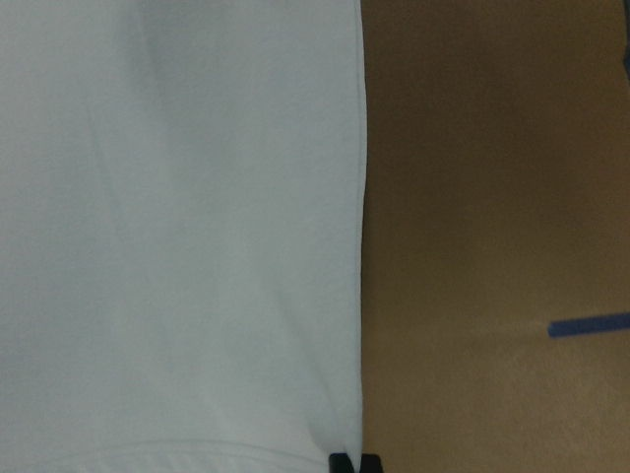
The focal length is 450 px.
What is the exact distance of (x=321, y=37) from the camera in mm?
254

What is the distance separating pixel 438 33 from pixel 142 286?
235 millimetres

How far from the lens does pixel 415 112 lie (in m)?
0.26

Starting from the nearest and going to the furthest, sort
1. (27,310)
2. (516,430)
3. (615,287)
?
1. (615,287)
2. (516,430)
3. (27,310)

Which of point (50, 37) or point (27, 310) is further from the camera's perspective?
point (27, 310)

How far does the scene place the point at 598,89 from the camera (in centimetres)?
23.6

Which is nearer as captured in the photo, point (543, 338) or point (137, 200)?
point (543, 338)

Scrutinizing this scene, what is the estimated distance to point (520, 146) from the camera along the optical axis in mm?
249

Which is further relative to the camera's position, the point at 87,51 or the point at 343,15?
the point at 87,51

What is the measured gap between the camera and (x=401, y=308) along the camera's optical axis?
10.86 inches

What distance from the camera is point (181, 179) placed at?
11.12 inches

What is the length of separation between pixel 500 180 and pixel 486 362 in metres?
0.11

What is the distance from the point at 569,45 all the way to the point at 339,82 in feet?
0.40

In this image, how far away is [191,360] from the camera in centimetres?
28.5

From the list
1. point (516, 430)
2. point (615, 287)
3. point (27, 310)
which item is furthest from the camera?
point (27, 310)

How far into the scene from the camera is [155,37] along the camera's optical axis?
27.5 cm

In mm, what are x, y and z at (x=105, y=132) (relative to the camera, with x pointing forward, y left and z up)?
(289, 134, 65)

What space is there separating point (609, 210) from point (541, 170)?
0.04m

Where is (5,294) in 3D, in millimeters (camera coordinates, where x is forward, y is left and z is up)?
(320, 219, -42)

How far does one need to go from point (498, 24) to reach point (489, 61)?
0.063 ft

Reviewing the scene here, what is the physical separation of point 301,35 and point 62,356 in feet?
0.87

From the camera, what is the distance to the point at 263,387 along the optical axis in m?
0.27

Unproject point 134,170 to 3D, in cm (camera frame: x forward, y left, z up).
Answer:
(28.8, 11.5, 4.1)
